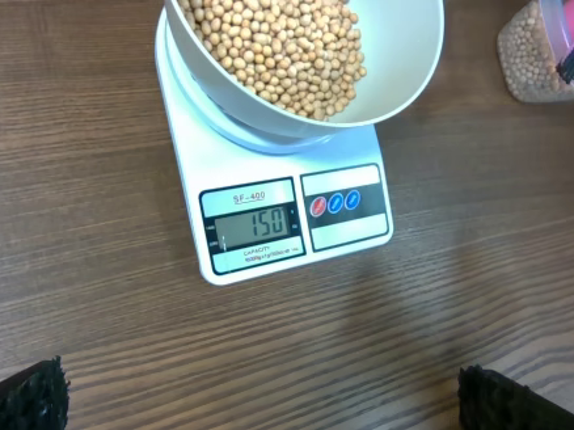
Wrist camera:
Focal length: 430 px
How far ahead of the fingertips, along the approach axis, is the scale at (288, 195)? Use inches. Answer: 8.1 in.
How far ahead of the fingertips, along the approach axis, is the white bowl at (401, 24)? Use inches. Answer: 9.4 in.
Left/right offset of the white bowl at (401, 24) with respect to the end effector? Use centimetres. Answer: Right 8.3 cm.
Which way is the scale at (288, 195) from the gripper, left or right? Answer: Right.
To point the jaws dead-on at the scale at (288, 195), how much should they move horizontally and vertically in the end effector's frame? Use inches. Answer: Right 0.4 in; down 1.2 in.
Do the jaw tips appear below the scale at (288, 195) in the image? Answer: Yes.
